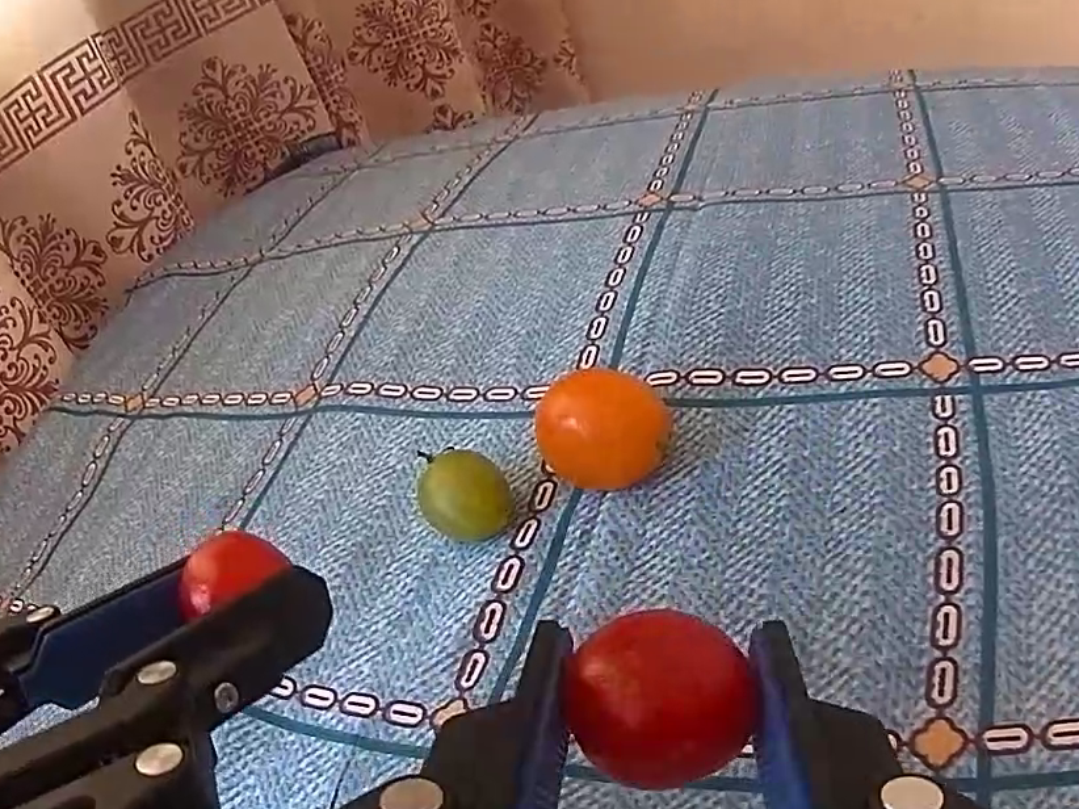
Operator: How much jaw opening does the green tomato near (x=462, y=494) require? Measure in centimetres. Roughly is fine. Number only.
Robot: 3
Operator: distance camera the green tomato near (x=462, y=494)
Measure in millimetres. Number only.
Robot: 241
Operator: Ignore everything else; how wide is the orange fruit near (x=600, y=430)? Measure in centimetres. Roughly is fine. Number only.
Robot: 4
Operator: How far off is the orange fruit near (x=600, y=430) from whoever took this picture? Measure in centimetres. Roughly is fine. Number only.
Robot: 24
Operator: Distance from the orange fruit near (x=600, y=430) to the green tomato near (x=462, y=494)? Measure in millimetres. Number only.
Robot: 47
